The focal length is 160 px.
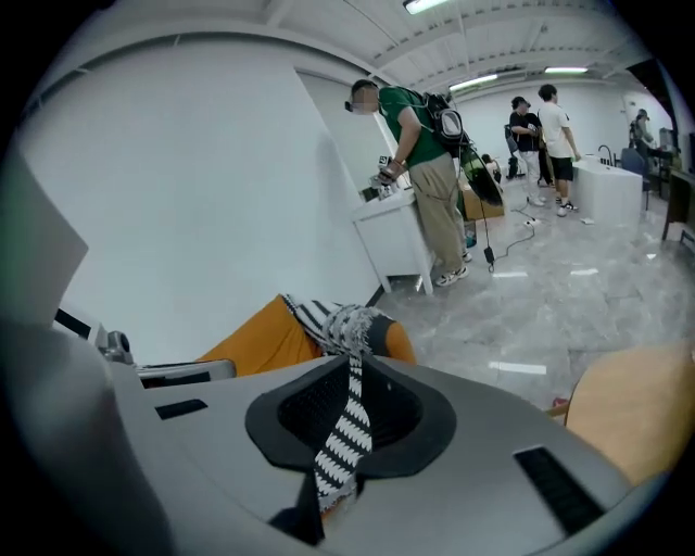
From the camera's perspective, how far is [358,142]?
5.483 ft

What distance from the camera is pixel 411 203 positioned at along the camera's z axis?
3.317 ft

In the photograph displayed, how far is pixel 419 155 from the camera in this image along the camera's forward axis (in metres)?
0.829

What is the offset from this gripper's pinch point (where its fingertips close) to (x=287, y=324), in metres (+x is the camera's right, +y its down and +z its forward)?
(-0.303, 0.159, 0.593)

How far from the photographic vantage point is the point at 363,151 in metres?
1.723

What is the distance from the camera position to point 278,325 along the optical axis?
26.64 inches

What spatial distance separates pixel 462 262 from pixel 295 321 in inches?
51.54

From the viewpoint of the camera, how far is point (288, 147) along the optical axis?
87.9cm

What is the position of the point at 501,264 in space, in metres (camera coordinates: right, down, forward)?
(1.278, -0.116, 1.163)

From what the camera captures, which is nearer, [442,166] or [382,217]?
[442,166]

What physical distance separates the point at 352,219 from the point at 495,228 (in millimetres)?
1805

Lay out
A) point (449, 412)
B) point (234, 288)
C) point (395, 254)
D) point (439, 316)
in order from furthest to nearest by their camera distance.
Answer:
point (395, 254) > point (439, 316) > point (234, 288) > point (449, 412)

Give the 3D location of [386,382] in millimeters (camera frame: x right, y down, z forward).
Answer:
(16, 55, 77)

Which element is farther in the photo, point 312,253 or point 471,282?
point 471,282

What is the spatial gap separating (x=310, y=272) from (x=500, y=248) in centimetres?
179.1

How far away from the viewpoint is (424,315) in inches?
45.49

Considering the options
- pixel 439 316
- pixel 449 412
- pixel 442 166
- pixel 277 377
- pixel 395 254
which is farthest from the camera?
pixel 395 254

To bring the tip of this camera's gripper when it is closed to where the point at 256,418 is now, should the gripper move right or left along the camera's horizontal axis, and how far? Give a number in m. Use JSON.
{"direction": "left", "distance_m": 0.028}

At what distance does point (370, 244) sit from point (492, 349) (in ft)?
3.705

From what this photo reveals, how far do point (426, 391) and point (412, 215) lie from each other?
1.154 metres

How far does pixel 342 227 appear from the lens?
1.235 metres

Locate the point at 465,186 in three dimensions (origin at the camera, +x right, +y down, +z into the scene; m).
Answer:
(1.544, -1.288, 1.886)

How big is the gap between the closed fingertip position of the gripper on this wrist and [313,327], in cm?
65.5

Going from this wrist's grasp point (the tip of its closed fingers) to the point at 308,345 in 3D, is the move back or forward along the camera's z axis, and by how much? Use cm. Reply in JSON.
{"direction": "forward", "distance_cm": 61.3}

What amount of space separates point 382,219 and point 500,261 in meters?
1.140

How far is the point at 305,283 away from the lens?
1000 millimetres

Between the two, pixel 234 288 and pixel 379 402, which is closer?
pixel 379 402
